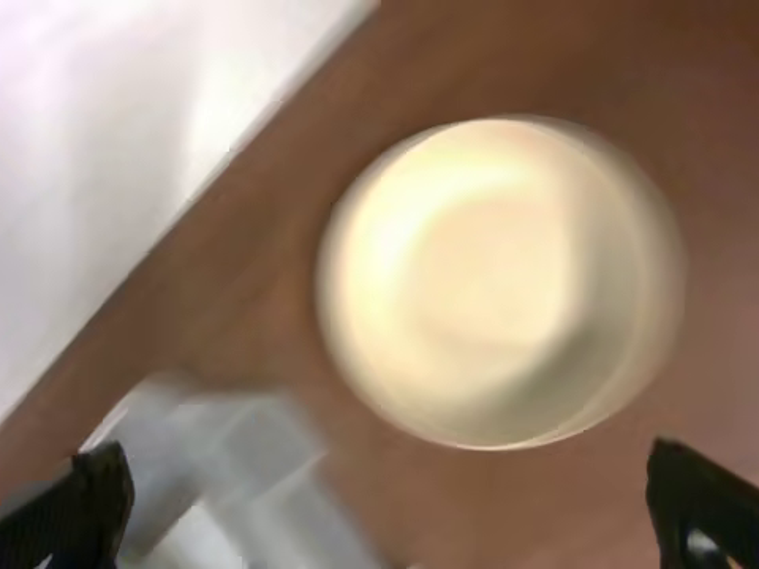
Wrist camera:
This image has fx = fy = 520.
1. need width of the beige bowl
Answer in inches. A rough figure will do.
~10in.
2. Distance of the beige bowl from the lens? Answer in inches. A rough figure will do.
~14in.
